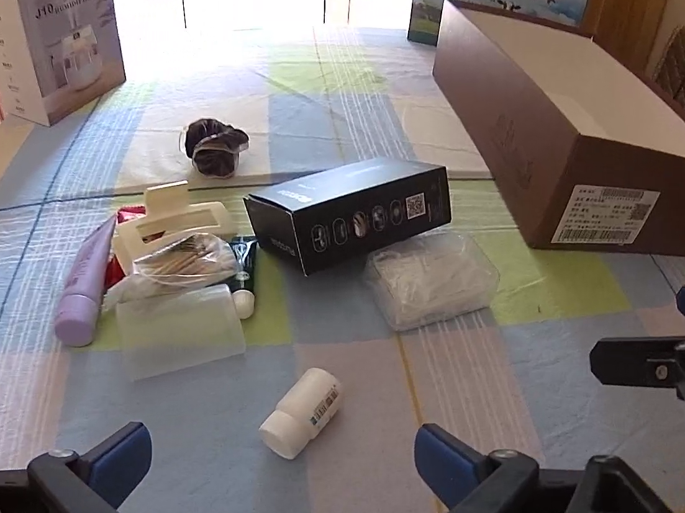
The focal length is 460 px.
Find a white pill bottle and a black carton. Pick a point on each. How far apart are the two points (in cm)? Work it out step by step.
White pill bottle: at (308, 407), depth: about 23.5 cm
Black carton: at (322, 219), depth: about 27.4 cm
Offset across the image: about 10.6 cm
Depth offset = 27.4 - 23.5 = 3.9 cm
Straight-line distance = sqrt(offset across the image^2 + depth offset^2) = sqrt(10.6^2 + 3.9^2) = 11.3 cm
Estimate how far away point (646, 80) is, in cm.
37.5
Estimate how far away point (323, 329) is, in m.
0.297
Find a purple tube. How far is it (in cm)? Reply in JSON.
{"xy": [76, 315], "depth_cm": 27.0}
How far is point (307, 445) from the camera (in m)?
0.248
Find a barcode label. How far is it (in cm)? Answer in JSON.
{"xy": [601, 214], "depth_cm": 30.8}
